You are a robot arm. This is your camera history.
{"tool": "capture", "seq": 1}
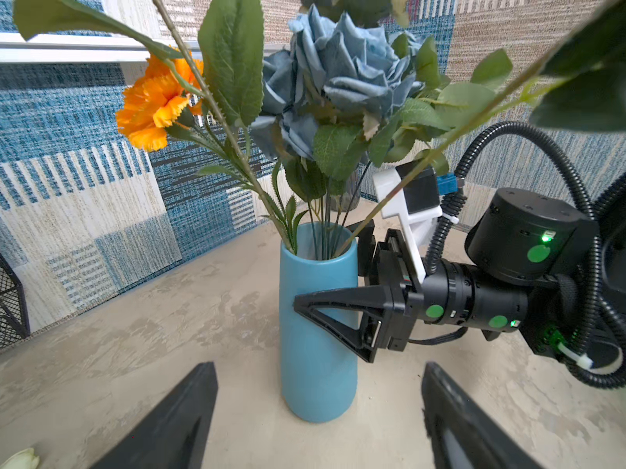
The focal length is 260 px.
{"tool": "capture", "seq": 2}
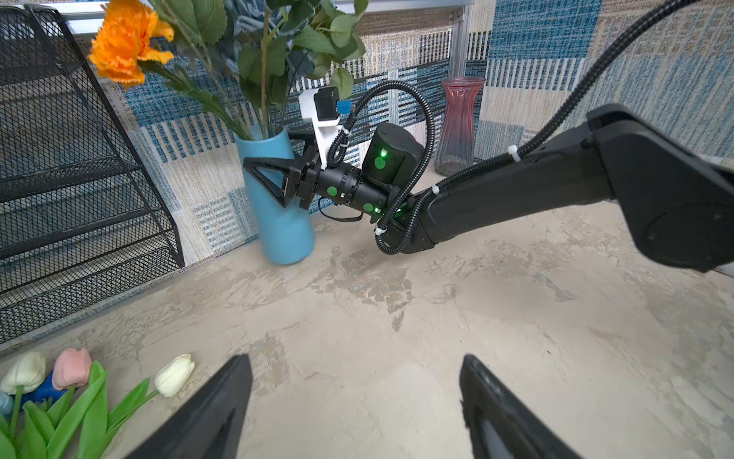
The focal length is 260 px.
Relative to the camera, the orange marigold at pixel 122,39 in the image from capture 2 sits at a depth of 23.4 cm.
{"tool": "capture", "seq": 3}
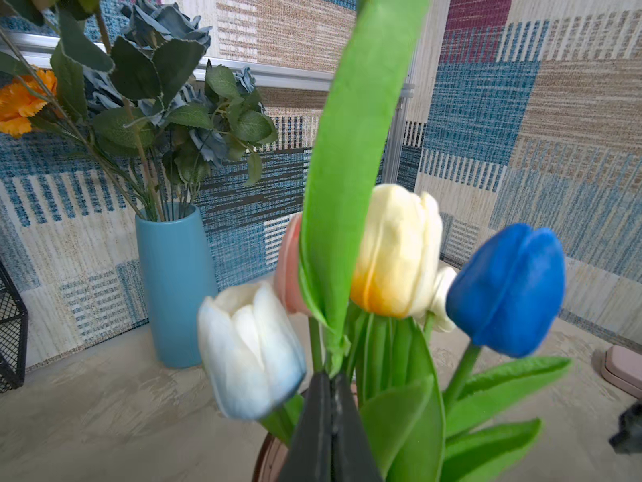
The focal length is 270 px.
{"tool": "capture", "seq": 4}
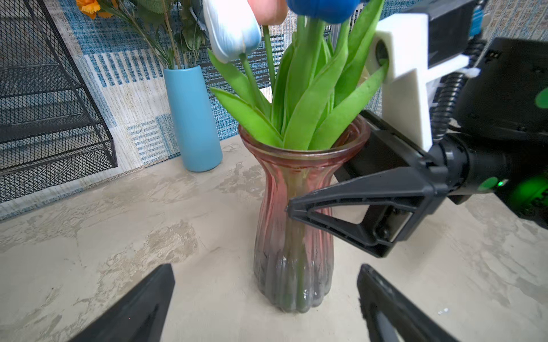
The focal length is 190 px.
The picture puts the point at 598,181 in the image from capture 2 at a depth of 22.2 cm.
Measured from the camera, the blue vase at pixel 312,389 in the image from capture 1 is 29.4 cm away.
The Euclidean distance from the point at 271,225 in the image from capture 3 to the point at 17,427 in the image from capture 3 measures 45.2 cm.
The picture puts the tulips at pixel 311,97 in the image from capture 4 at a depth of 11.8 cm.
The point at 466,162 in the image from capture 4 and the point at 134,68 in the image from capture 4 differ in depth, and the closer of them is the point at 466,162 in the image from capture 4.
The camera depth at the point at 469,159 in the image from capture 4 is 15.5 cm.
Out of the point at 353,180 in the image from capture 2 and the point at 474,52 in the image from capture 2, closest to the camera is the point at 353,180 in the image from capture 2.
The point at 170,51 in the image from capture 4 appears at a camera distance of 38.7 cm.
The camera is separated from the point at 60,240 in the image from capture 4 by 33.8 cm.
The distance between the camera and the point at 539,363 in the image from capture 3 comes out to 12.1 cm.
